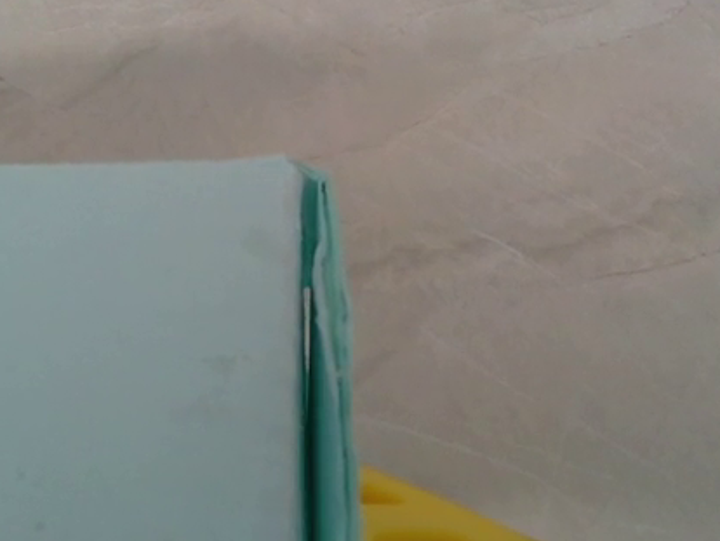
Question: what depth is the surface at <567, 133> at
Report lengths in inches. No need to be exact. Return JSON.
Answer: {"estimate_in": 8}

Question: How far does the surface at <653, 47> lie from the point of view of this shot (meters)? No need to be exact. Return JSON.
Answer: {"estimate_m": 0.22}

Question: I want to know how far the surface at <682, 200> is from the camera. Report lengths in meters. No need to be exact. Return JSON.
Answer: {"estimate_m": 0.20}

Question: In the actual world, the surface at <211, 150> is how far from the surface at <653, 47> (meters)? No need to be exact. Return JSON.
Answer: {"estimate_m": 0.14}

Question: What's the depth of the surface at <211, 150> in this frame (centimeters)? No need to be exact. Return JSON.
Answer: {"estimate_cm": 22}

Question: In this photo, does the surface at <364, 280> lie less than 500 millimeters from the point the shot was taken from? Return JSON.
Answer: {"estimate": true}

